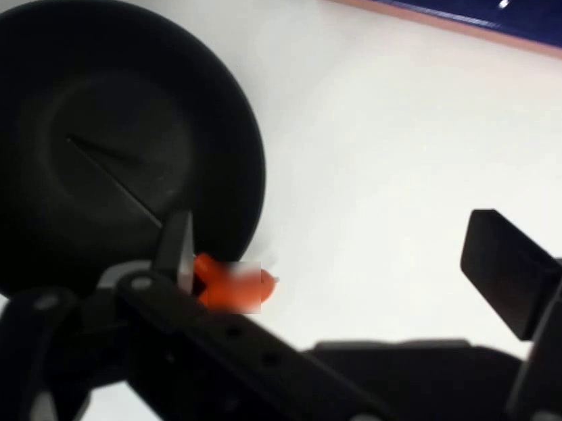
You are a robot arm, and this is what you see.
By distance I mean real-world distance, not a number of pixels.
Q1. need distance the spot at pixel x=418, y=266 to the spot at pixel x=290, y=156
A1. In the real scene, the spot at pixel x=418, y=266 and the spot at pixel x=290, y=156 are separated by 0.118 metres, point to point.

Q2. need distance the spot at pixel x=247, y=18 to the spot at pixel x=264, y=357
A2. In the real scene, the spot at pixel x=247, y=18 and the spot at pixel x=264, y=357 are separated by 0.262 metres, point to point.

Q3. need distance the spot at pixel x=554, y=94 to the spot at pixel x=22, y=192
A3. In the real scene, the spot at pixel x=554, y=94 and the spot at pixel x=22, y=192 are separated by 0.334 metres, point to point.

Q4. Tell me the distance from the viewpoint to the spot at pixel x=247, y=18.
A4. The spot at pixel x=247, y=18 lies at roughly 0.301 metres from the camera.

